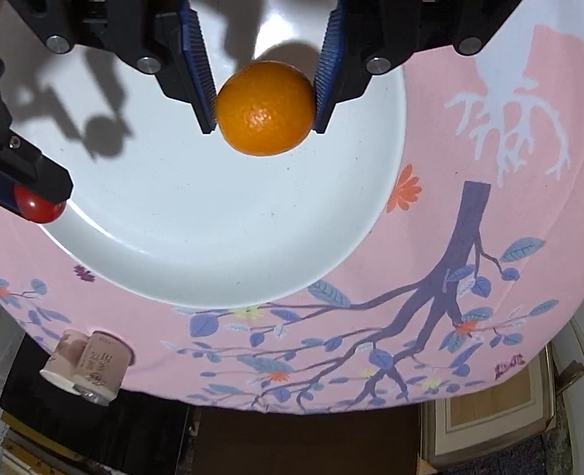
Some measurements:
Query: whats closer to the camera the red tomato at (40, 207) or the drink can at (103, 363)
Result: the red tomato
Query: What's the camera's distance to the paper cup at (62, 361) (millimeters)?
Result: 321 mm
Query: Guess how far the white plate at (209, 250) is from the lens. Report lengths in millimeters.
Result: 212 mm
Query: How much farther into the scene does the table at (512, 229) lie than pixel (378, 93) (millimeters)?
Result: 81 mm
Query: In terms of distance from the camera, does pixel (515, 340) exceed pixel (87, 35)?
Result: yes
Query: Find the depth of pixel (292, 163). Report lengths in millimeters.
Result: 170 mm
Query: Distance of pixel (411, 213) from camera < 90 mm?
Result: no
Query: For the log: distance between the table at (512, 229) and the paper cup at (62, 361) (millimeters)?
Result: 531 mm
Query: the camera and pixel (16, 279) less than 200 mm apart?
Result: no
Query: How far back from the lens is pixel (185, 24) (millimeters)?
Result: 57 mm
